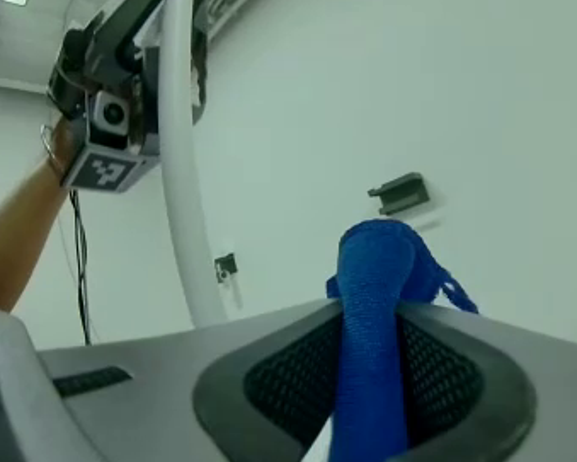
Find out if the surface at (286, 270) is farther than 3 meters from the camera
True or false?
false

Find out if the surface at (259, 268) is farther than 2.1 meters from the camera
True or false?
false

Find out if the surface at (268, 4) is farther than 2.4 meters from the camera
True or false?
false

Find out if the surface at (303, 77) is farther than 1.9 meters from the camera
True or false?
false

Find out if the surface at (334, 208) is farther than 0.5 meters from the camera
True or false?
true

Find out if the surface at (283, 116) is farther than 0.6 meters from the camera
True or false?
true

